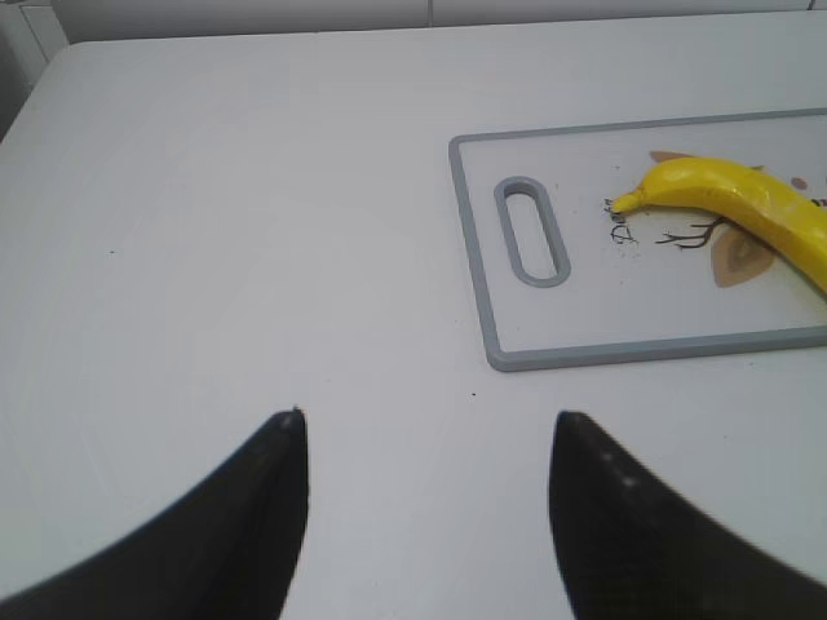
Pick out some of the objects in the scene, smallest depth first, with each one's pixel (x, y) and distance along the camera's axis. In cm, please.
1. white cutting board: [617, 291], 42.0 cm
2. yellow banana: [759, 202], 42.9 cm

